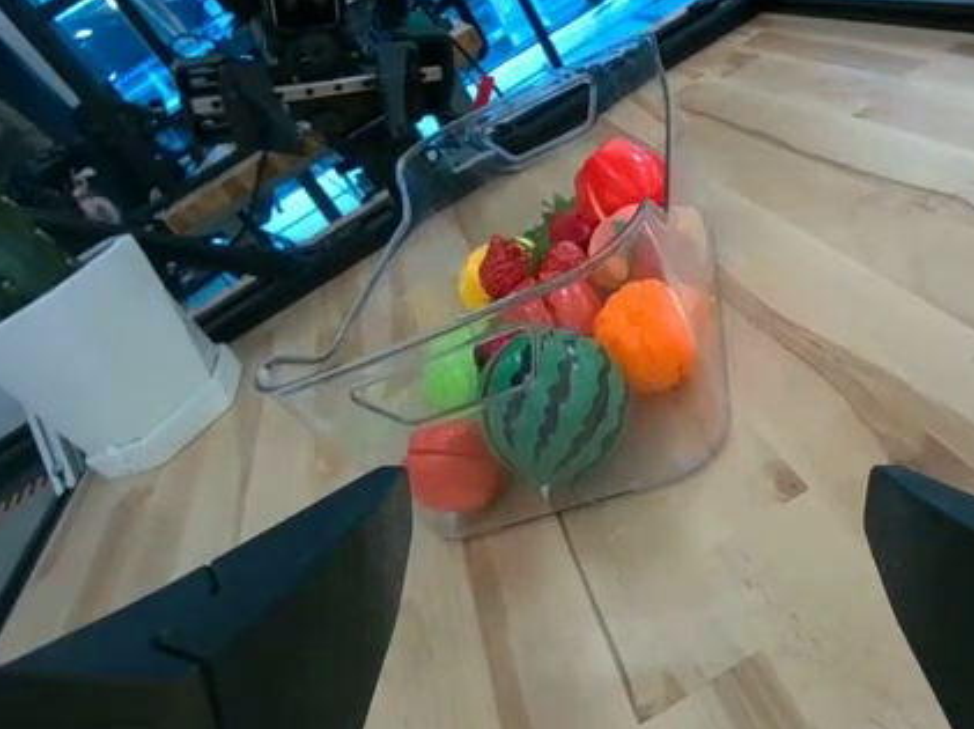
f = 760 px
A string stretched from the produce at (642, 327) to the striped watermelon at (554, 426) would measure 2.4 inches.
